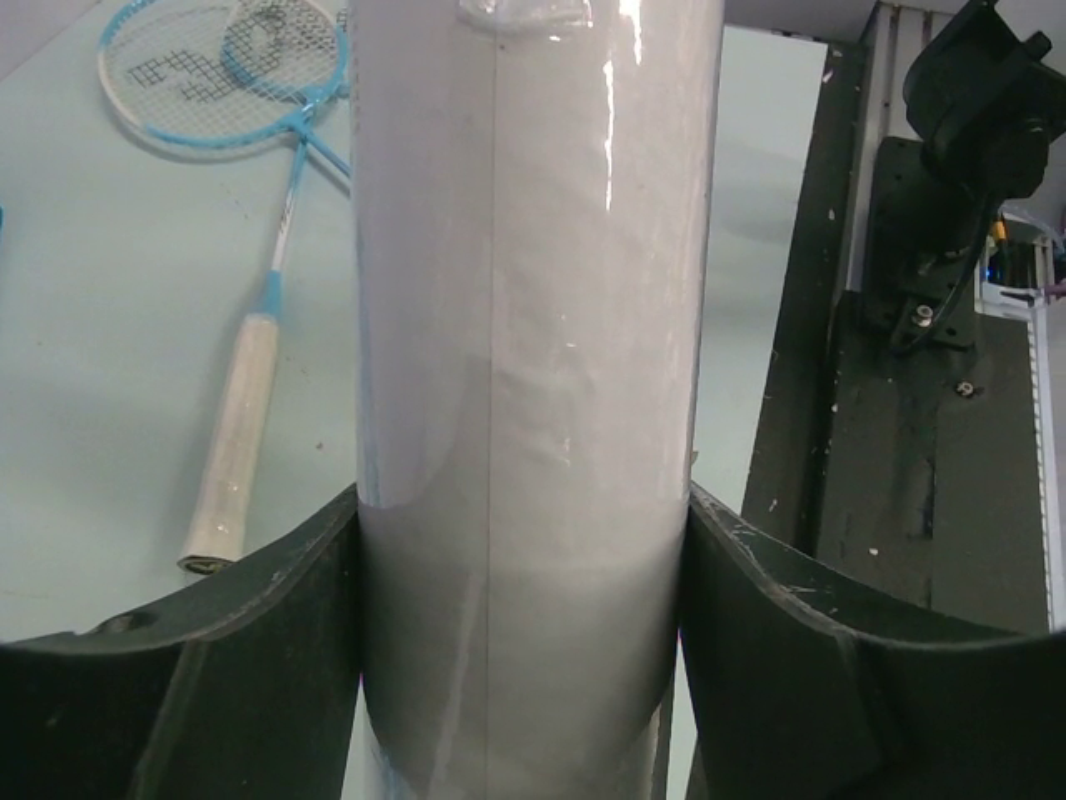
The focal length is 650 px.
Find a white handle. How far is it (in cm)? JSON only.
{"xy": [212, 545], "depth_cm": 33.5}
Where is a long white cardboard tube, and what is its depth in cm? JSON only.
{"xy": [535, 157], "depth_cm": 8.6}
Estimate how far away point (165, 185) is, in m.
0.50
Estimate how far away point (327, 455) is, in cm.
38.6
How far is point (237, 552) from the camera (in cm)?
34.2
